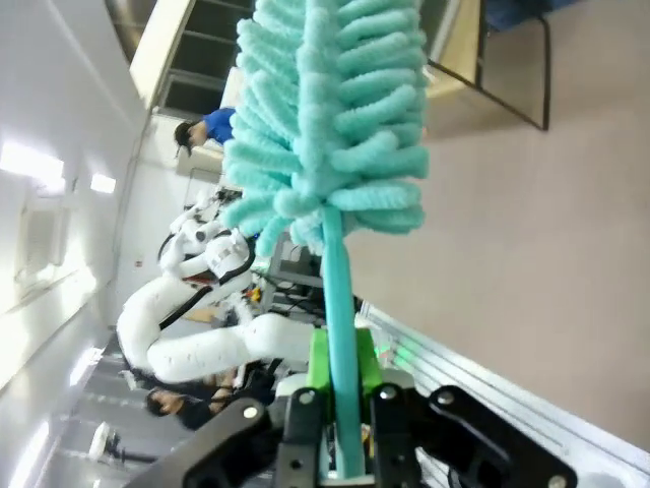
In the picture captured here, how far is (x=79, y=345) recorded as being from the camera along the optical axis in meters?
3.793

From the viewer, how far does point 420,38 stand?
136 millimetres

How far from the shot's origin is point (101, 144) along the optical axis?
11.805 ft

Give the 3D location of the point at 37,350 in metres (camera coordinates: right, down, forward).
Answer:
(-2.607, 0.889, 2.487)

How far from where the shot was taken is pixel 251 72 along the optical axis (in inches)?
5.58

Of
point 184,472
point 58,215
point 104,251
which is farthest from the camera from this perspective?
point 104,251

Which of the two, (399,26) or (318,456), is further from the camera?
(399,26)

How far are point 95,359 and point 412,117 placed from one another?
581.4cm

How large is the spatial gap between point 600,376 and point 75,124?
149.50 inches

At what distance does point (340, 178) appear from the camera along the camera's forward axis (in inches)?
5.34

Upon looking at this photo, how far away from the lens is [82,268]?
371.7 cm

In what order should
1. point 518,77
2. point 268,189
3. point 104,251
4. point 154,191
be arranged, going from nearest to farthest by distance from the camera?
point 268,189 → point 518,77 → point 104,251 → point 154,191

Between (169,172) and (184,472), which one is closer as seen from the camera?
(184,472)

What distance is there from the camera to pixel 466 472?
0.095 m

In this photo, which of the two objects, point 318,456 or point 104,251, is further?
point 104,251

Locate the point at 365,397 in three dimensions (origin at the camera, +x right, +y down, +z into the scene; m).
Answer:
(0.013, 0.049, 0.117)

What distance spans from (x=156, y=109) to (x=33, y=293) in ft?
13.684

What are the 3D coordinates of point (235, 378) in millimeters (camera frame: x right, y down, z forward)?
(-655, 919, 2488)

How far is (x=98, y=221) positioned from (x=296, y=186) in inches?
193.89

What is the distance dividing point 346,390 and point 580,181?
0.455 meters

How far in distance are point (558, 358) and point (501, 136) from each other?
1.201 feet

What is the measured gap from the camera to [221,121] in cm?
249.9

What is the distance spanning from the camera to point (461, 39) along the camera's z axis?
1.380ft
